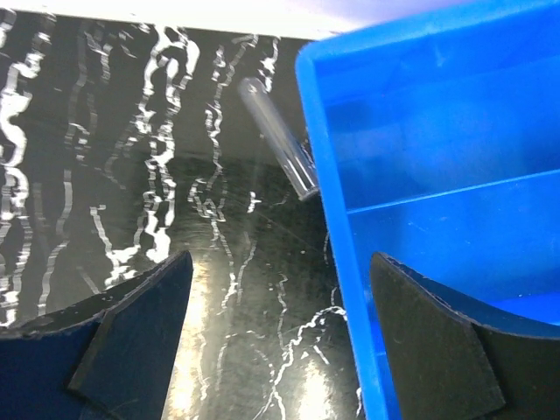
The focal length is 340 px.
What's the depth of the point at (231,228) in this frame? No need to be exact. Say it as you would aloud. Eleven inches
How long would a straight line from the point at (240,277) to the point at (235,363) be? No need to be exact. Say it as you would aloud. Three inches
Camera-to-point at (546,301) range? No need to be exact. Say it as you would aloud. Nine inches
